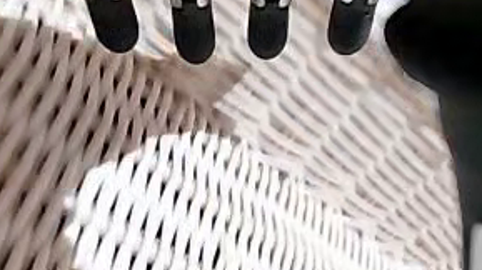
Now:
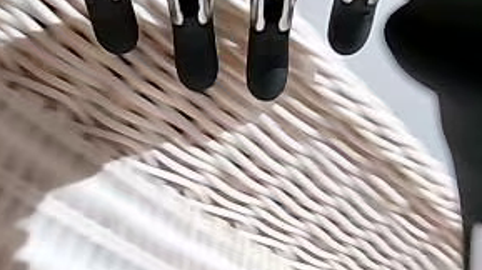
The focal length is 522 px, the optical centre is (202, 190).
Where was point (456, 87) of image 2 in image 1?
on the gripper
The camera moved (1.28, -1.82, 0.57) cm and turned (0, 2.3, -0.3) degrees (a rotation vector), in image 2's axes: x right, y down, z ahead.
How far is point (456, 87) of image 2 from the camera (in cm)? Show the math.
Match in image 1: it moves with the camera, so can't triangulate
Depth ≈ 5.6 cm
